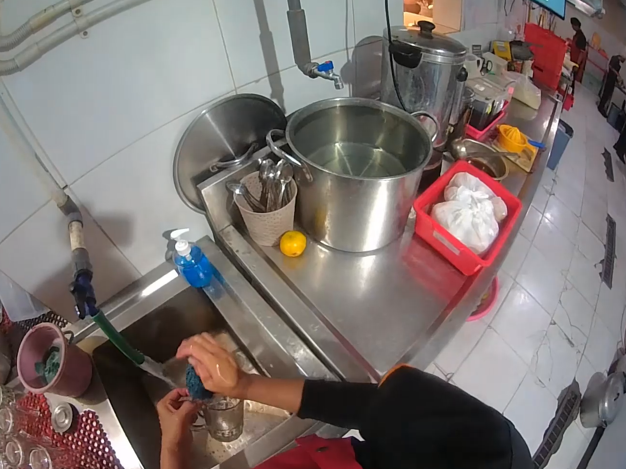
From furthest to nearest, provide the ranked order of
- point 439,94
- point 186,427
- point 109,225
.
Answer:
point 439,94
point 109,225
point 186,427

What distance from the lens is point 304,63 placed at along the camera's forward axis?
495 mm

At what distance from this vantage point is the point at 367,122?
0.988m

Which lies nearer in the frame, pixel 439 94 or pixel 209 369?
pixel 209 369

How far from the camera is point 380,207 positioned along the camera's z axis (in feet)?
2.186

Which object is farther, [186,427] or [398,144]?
[398,144]

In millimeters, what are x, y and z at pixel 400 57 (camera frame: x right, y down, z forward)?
(230, -416, 599)

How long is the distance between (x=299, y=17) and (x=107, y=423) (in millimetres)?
922

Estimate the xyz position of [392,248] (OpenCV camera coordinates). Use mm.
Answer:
(202, 34, 733)

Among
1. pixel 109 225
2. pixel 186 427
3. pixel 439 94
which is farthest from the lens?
pixel 439 94

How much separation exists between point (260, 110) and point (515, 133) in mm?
995

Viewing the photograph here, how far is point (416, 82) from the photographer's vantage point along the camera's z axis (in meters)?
0.626

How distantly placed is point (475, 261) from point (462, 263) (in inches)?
1.78

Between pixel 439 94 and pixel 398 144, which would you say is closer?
pixel 439 94

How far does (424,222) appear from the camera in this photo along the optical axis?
67.7cm

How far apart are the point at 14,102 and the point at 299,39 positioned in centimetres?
51.3

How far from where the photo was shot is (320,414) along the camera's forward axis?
0.383m

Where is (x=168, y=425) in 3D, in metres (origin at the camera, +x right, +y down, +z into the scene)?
(-0.211, 0.305, 0.352)

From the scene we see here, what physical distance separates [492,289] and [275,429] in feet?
3.960

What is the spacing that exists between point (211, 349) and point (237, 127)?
19.15 inches

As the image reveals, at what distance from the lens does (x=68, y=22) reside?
0.795ft

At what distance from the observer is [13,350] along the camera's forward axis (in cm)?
47.6

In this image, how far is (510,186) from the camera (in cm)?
92.0
